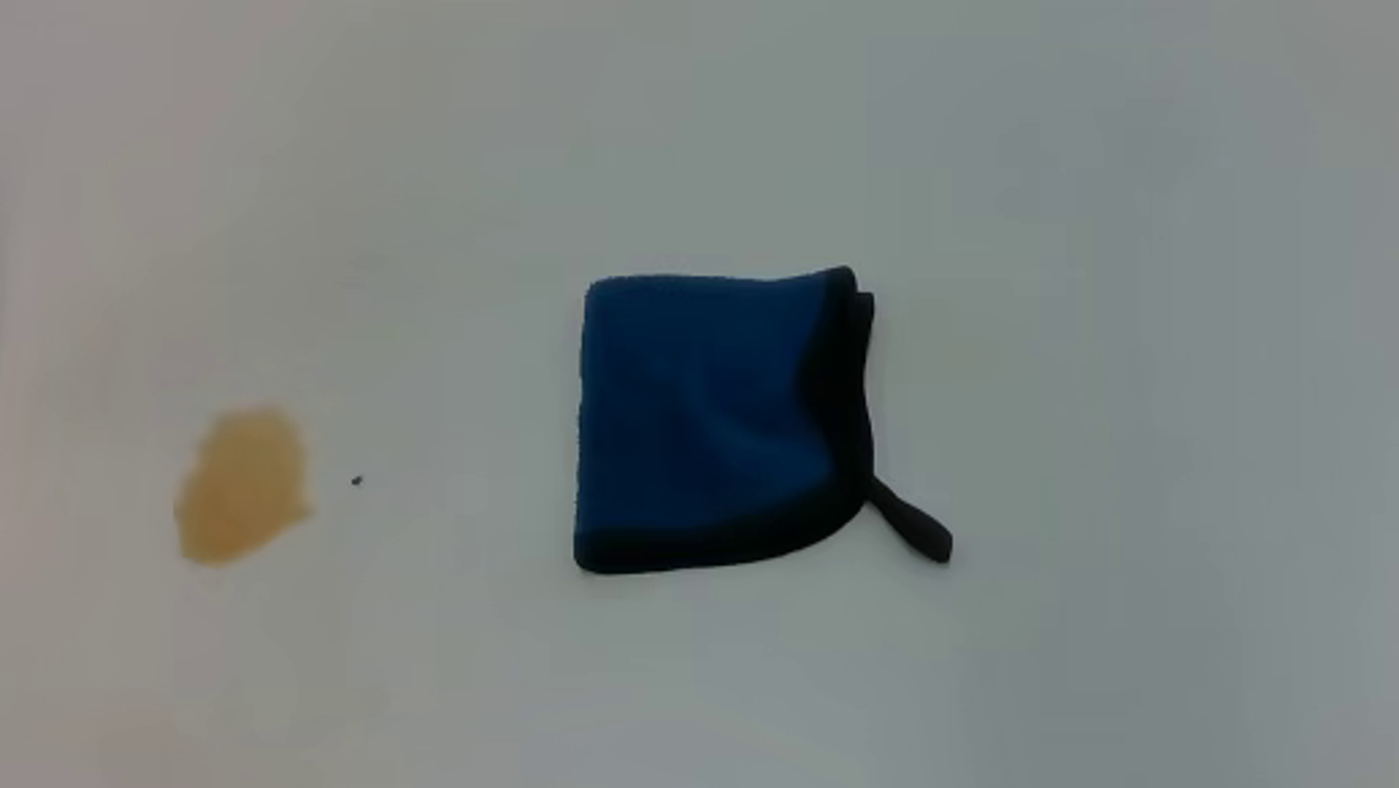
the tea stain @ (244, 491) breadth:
5 centimetres
